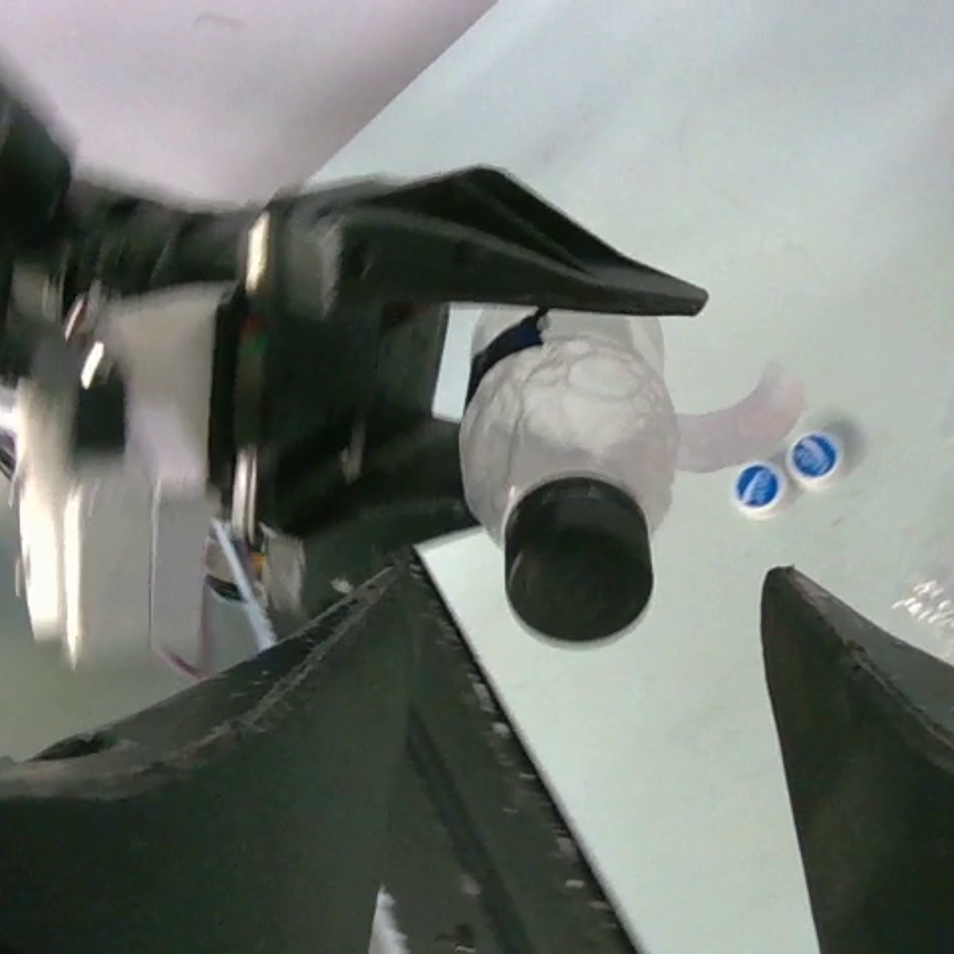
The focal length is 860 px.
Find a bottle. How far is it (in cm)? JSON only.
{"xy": [569, 422], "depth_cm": 19.7}
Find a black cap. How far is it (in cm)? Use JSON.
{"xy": [575, 541], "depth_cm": 16.9}
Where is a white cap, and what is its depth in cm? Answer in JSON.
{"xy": [815, 452], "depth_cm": 46.7}
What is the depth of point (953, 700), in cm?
8.6
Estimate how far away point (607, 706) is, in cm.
48.7
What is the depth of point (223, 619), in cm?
61.9
